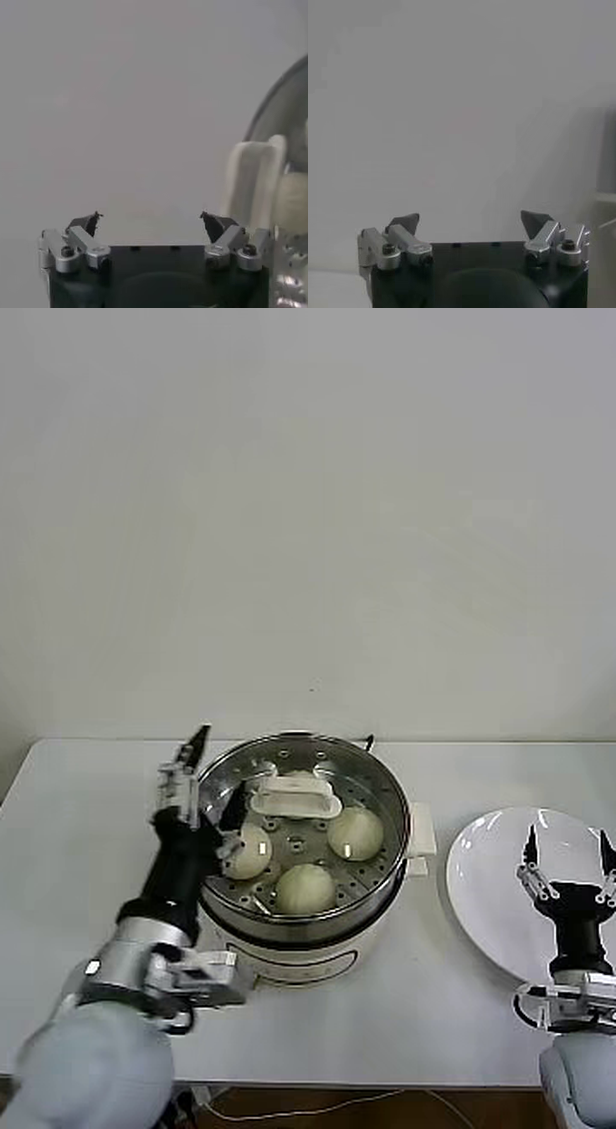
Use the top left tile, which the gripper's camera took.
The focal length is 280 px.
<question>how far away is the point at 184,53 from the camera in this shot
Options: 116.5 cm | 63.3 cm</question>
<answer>63.3 cm</answer>
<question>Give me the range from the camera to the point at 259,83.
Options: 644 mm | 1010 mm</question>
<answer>644 mm</answer>
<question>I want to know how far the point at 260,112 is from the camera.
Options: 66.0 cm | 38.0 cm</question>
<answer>38.0 cm</answer>
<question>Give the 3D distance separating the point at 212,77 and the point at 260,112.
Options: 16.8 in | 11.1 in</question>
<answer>11.1 in</answer>
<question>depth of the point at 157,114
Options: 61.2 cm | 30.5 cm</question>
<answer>61.2 cm</answer>
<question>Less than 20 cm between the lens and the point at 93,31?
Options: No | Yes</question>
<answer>No</answer>
